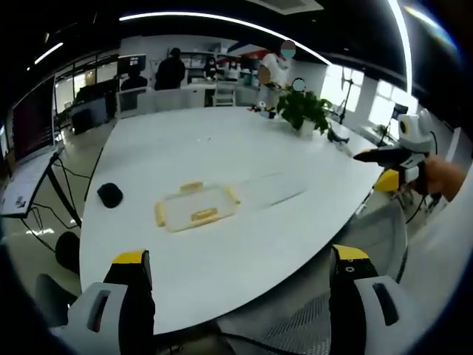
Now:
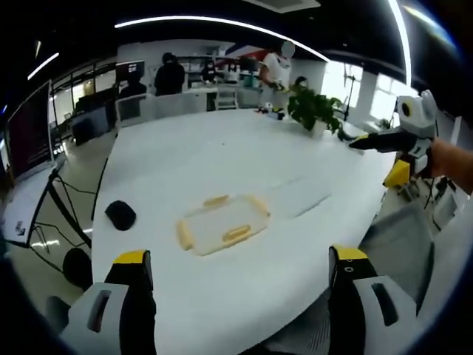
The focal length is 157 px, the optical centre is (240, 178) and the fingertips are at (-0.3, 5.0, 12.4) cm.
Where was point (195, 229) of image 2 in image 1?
[169, 210]
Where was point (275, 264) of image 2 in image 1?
[237, 247]
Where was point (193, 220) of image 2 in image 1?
[169, 202]
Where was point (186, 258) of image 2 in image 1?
[159, 233]
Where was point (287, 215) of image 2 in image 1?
[258, 205]
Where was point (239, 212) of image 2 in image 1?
[210, 199]
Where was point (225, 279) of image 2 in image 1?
[188, 254]
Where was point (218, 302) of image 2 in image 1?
[179, 275]
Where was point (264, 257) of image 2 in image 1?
[227, 239]
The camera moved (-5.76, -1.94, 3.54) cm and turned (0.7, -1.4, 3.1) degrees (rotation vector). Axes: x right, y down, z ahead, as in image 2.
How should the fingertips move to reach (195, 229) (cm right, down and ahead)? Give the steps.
Match in image 1: (169, 210)
Lens distortion: too large to triangulate
Estimated depth ≈ 31.1 cm
Right of the camera ≈ -9.5 cm
Down from the camera ≈ 11.0 cm
Offset = (right, down, depth) - fingertips = (-9.5, 11.0, 31.1) - (-0.3, 5.0, 12.4) = (-9.2, 6.0, 18.7) cm
Between the fingers? no
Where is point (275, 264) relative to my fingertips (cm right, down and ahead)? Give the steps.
Match in image 1: (237, 247)
Lens distortion: too large to triangulate
Estimated depth ≈ 26.1 cm
Right of the camera ≈ 6.6 cm
Down from the camera ≈ 16.4 cm
Offset = (right, down, depth) - fingertips = (6.6, 16.4, 26.1) - (-0.3, 5.0, 12.4) = (6.9, 11.4, 13.7) cm
Between the fingers? no
